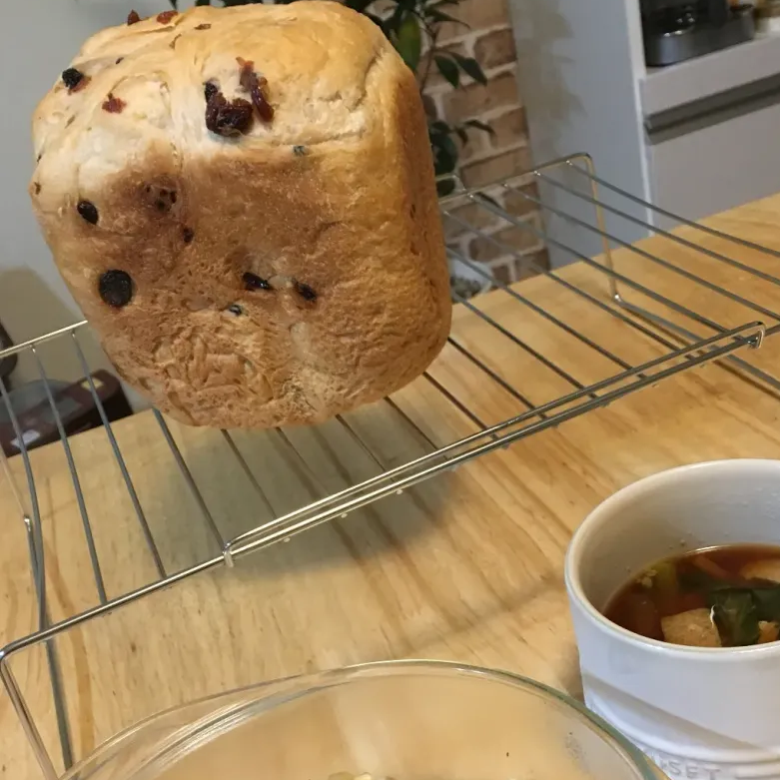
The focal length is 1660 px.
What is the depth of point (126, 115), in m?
0.497
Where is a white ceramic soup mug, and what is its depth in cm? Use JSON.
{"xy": [748, 691], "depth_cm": 40.4}
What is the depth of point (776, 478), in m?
0.460
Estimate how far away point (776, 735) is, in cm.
41.2
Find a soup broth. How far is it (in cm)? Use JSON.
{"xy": [734, 595], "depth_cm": 45.3}
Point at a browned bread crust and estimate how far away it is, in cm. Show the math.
Position in the image: (246, 212)
Edge pixels: (123, 27), (373, 399)
Size in the image = √((373 − 123)² + (399 − 27)²) = 448 px
Physical size ≈ 14.0 cm
Depth = focal length × physical size ÷ size in the image = 1660 × 14.0 ÷ 448 = 51.9 cm
